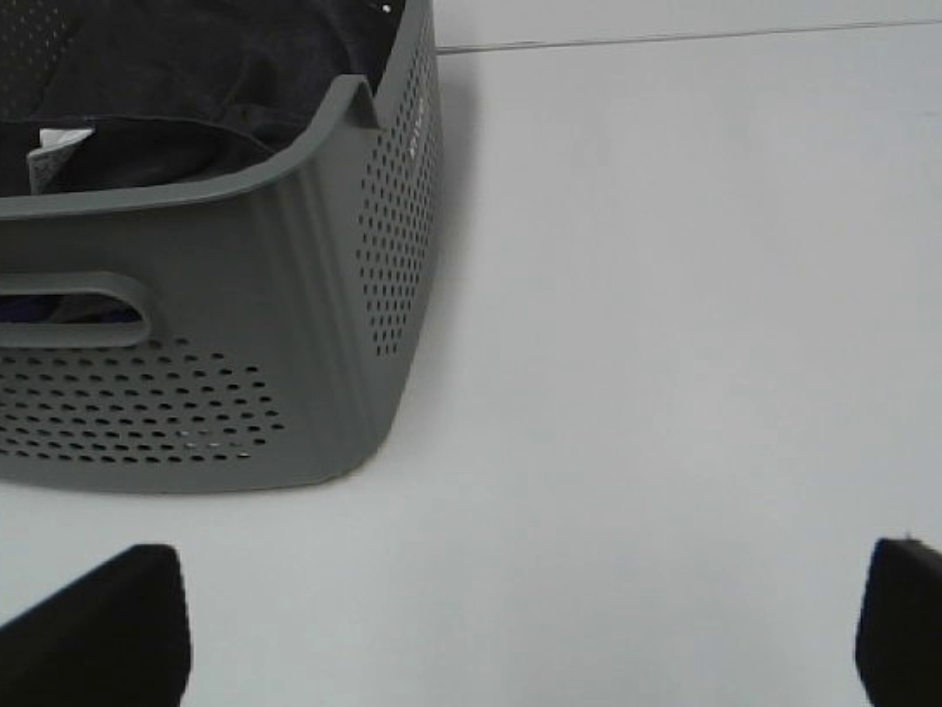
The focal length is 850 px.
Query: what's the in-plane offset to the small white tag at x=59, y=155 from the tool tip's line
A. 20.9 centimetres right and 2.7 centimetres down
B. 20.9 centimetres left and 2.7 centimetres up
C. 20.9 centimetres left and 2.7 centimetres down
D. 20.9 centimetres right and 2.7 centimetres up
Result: B
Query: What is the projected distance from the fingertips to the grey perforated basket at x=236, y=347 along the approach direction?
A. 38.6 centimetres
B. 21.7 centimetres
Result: B
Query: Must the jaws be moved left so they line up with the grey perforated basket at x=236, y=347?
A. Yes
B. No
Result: A
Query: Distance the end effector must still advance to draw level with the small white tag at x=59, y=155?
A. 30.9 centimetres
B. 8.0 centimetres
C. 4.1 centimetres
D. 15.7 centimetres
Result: A
